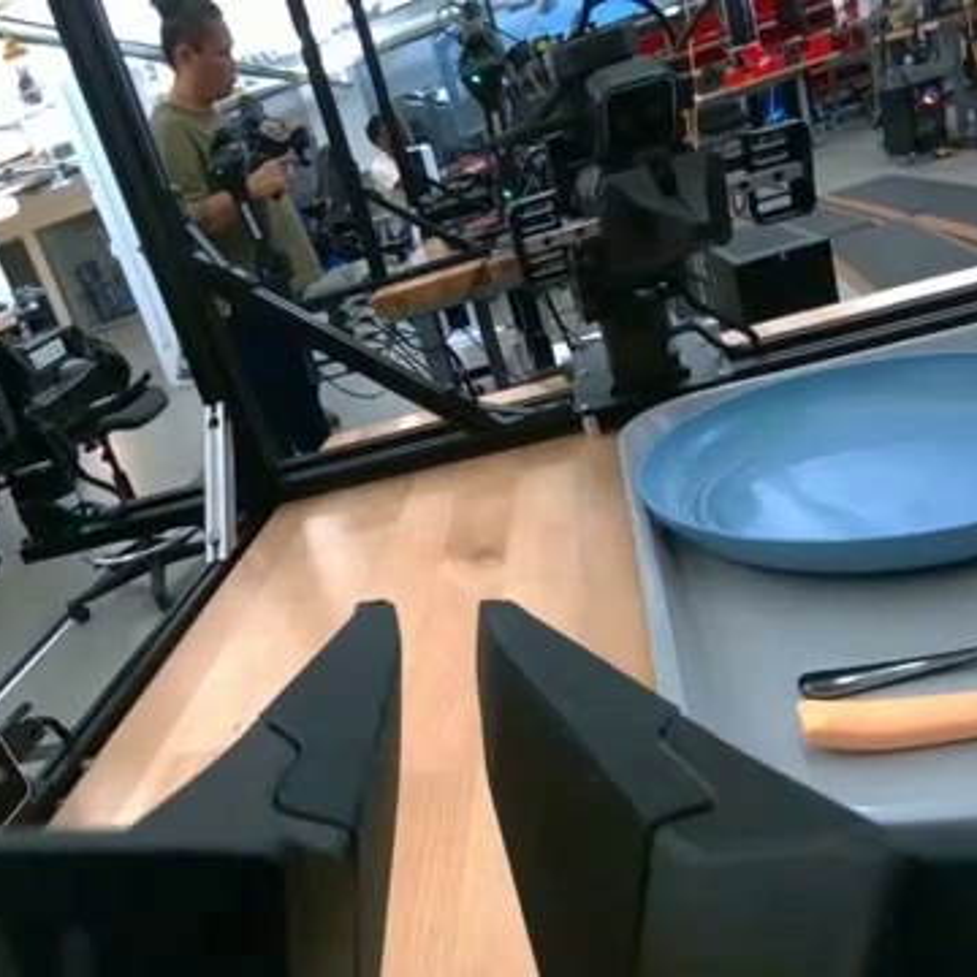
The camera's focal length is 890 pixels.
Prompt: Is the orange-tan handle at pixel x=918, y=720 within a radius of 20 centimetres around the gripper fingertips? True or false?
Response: False

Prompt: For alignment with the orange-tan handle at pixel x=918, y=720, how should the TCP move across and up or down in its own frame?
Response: Right: 18.8 centimetres, then down: 13.4 centimetres

